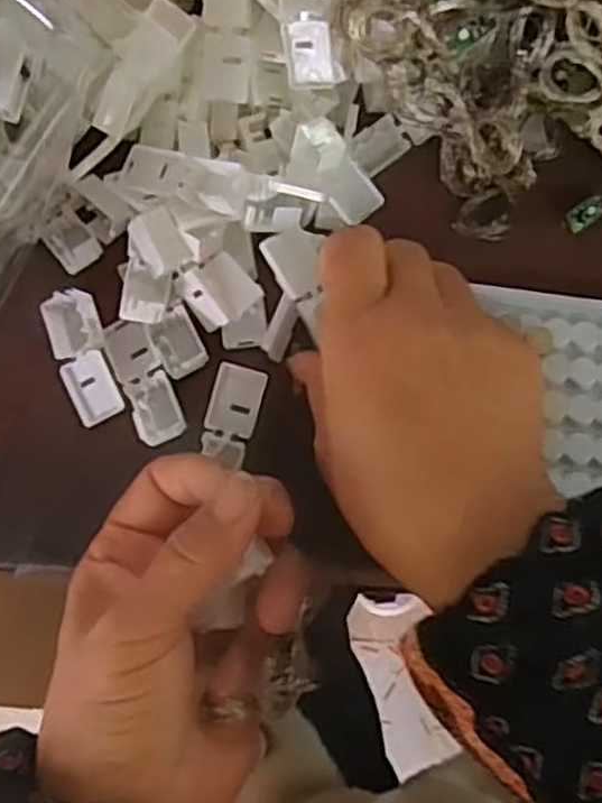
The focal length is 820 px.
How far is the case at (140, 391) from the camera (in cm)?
34.1
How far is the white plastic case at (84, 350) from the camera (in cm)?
33.9
